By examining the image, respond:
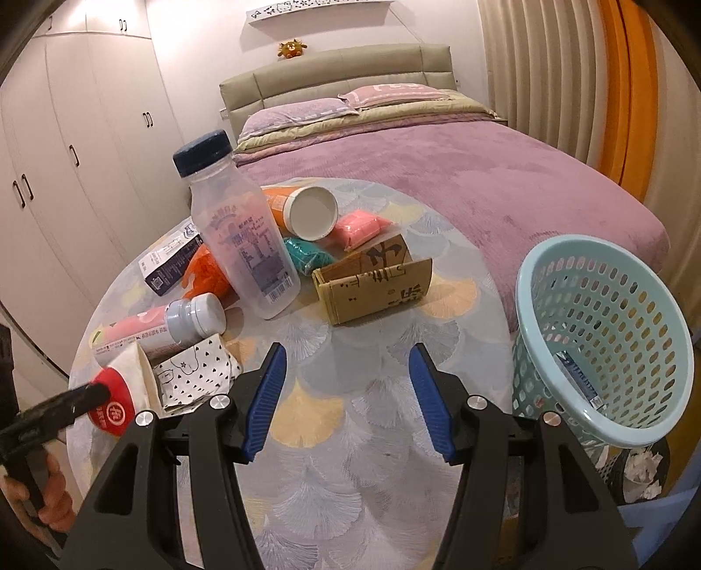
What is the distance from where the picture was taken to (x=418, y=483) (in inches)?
4.89

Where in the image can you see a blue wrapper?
(577, 372)

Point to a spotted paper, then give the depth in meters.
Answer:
(197,363), 0.200 meters

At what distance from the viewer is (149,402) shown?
163 millimetres

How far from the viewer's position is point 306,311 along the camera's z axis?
0.234m

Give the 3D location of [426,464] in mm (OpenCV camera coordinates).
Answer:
(46, 107, 132)

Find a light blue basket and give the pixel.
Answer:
[609,347]

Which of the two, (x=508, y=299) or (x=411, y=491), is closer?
(x=411, y=491)

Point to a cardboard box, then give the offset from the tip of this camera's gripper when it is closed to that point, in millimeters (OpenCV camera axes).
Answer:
(372, 285), offset (14, -37, 53)

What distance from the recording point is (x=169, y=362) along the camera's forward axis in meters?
0.205

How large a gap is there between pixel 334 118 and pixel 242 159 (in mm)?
582

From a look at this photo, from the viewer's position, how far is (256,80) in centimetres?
150.1

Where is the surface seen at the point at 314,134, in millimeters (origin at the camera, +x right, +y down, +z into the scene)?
(-206, -862, 1364)

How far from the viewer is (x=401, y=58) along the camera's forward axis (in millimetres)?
1553

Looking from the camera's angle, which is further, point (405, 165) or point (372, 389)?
point (405, 165)

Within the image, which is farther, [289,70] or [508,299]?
[289,70]

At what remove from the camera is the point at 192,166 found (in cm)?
13.3

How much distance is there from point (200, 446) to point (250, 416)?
0.065 feet

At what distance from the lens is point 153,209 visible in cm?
137.2

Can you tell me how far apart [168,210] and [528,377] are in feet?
6.902

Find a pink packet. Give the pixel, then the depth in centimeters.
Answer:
[361, 227], 26.9 centimeters

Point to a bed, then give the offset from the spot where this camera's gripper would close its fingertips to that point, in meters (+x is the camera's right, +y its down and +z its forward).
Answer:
[438, 167], offset (0.311, -0.455, 0.727)

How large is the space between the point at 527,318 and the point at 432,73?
2.364 m
